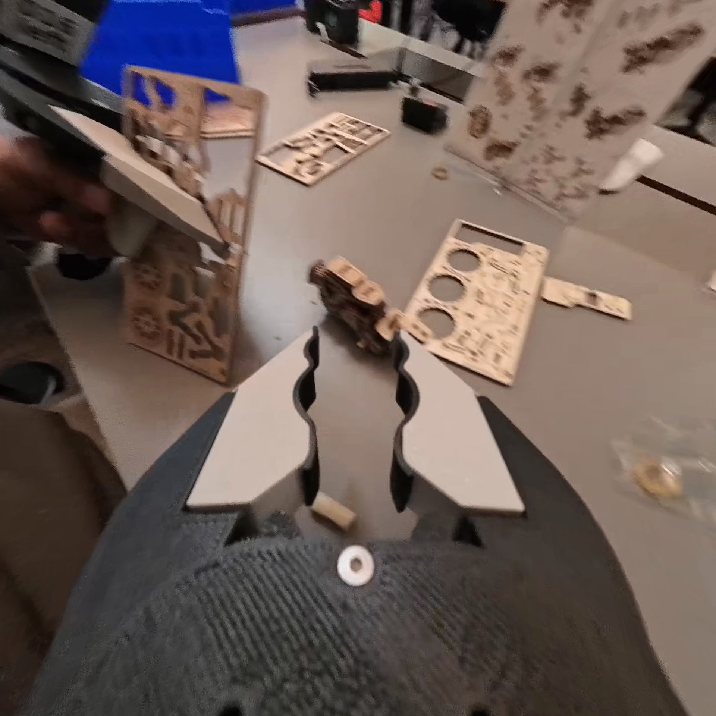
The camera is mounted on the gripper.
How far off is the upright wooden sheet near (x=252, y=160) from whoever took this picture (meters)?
Around 0.158 m.
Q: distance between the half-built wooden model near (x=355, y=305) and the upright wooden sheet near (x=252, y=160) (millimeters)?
~100 mm
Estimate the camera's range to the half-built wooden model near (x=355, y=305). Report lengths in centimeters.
Its depth is about 20.9 cm.
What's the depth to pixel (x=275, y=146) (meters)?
Somewhere near 0.375 m.
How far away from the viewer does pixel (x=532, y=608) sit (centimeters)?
I'd estimate 4.5 cm.
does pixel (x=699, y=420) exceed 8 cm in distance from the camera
Yes.
